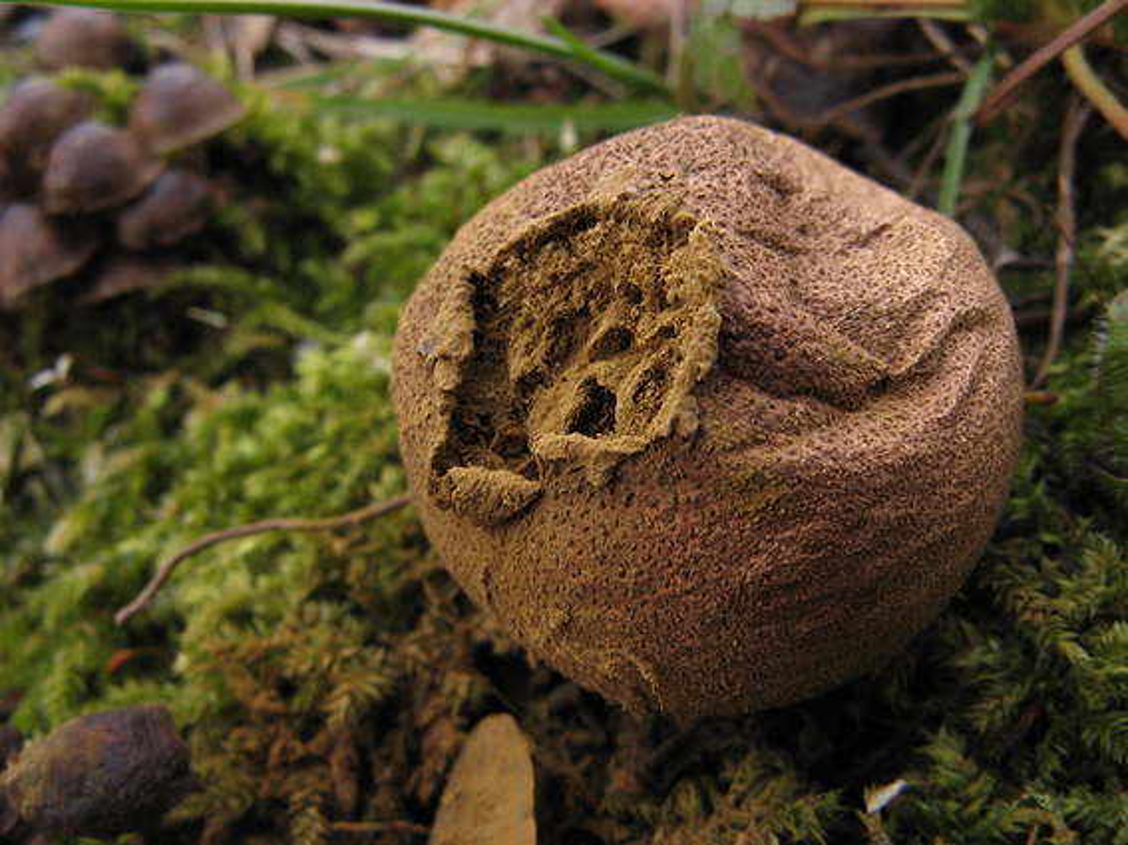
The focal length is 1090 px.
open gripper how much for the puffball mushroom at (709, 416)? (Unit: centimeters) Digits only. 4.1
